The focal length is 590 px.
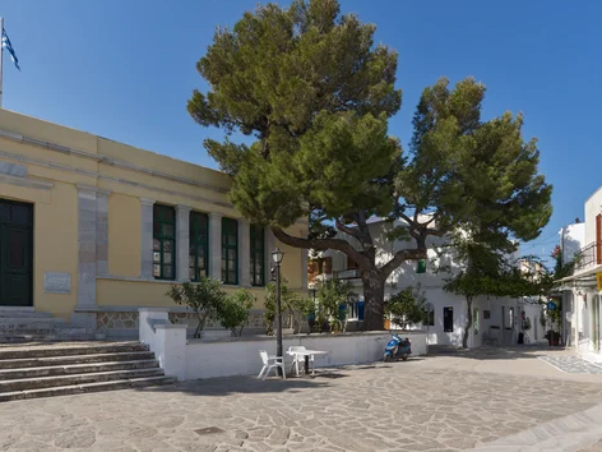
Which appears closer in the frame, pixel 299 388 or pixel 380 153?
pixel 299 388

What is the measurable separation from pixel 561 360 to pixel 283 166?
11426 mm

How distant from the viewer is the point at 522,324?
35297mm

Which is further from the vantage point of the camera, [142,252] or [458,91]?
[458,91]

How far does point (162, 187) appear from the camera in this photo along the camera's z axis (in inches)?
736

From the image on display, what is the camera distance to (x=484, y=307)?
3013 cm

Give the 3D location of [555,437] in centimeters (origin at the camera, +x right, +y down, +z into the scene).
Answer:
(336, 279, 779)

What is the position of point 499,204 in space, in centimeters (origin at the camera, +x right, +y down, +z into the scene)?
(735, -78, 2176)

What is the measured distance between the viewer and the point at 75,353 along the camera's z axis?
12.7 metres

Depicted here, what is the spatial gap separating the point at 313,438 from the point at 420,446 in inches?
54.0

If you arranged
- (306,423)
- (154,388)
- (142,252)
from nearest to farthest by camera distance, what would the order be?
(306,423) < (154,388) < (142,252)

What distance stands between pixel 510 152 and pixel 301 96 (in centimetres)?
780

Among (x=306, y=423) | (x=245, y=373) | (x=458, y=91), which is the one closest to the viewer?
(x=306, y=423)

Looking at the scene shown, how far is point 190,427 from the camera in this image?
830 cm

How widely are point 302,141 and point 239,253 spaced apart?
17.9 feet

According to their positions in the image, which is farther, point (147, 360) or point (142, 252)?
point (142, 252)

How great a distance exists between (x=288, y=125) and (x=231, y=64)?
3.09 meters

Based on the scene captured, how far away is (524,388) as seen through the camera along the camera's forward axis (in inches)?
486

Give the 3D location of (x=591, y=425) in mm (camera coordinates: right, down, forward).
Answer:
(4225, 2905, 8563)

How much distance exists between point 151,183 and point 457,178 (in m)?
9.99

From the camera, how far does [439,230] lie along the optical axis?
20658 millimetres

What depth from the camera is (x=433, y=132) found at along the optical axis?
19.8 metres

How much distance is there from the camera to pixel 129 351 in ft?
44.0
